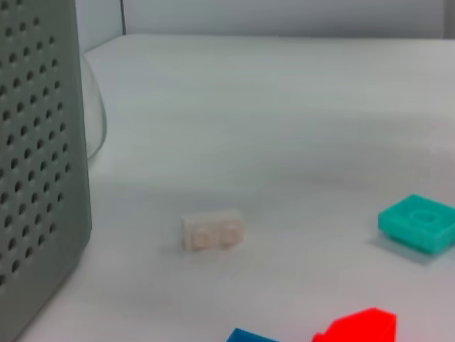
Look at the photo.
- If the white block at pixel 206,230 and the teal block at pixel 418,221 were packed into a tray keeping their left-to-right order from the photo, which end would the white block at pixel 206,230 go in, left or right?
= left
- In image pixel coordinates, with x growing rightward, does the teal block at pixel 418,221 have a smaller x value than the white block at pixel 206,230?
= no
